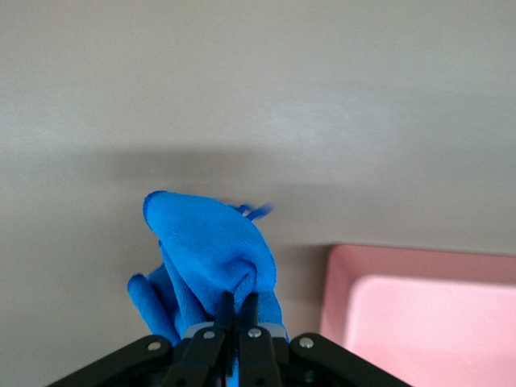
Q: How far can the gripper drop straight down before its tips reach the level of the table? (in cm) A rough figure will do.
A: 13
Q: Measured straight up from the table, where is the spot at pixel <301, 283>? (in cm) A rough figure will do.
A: 0
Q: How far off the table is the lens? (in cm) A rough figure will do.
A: 29
